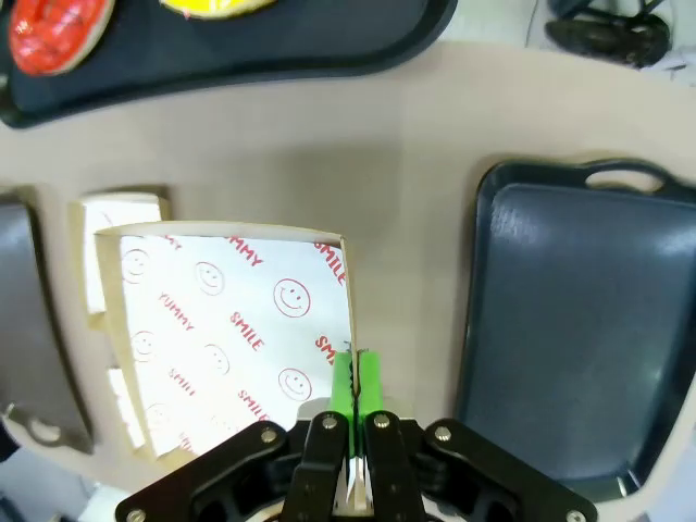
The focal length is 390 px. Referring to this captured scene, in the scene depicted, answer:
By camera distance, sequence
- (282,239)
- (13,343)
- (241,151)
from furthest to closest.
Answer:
(13,343) > (241,151) > (282,239)

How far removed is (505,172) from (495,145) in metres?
0.031

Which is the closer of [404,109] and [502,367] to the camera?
[404,109]

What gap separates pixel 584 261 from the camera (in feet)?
1.028

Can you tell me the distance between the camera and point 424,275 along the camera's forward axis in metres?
0.341

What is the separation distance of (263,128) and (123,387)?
13.34 inches

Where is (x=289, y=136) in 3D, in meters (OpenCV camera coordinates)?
(-0.050, -0.113, 0.321)

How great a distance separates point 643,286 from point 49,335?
709mm

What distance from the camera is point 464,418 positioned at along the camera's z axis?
368 millimetres

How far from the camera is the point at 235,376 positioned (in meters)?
0.161

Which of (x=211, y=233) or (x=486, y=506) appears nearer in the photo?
(x=486, y=506)

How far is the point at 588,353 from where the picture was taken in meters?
0.336

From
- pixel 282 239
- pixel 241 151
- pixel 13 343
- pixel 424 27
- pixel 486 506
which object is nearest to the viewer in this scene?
pixel 486 506

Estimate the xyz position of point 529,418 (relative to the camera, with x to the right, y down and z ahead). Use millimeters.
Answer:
(189, 156, 364)

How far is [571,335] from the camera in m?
0.333

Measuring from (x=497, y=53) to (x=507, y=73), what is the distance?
19 millimetres

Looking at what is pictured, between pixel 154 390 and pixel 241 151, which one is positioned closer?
pixel 154 390

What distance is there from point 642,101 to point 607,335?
22.9 centimetres

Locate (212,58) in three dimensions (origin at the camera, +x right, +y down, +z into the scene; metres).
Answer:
(-0.123, -0.190, 0.305)

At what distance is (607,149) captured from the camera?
11.30 inches

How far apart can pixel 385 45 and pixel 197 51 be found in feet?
0.558

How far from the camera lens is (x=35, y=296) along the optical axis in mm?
408

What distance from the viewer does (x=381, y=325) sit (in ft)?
1.178
